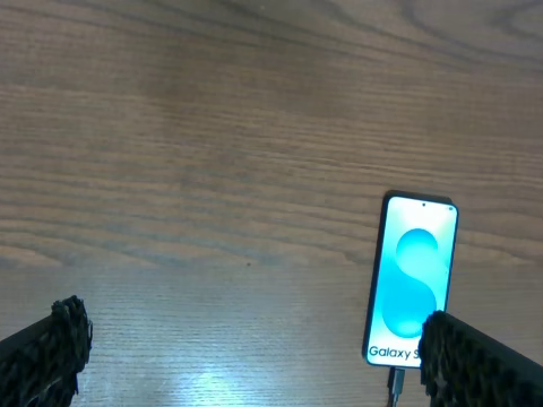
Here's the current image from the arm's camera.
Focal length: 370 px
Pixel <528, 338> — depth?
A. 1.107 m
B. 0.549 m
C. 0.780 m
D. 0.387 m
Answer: D
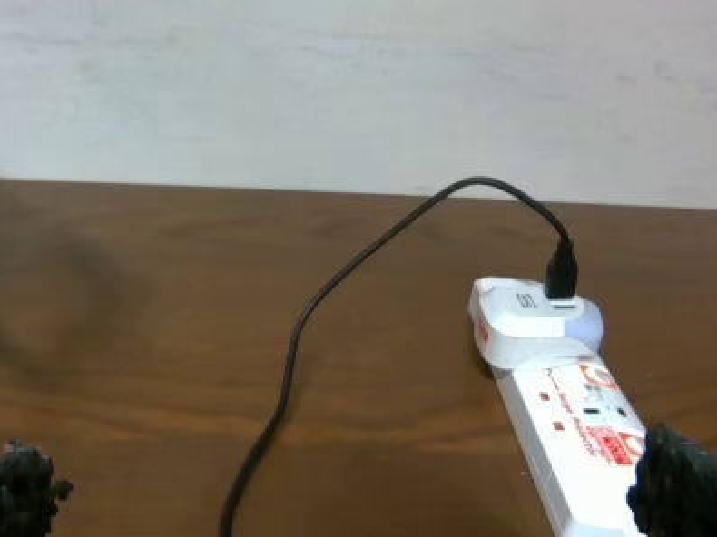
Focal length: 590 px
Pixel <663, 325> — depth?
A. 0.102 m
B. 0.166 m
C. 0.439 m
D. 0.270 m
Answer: C
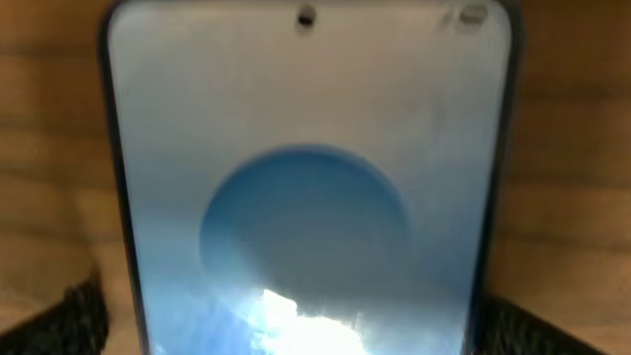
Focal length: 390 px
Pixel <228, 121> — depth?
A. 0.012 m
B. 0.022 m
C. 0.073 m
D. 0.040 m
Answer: C
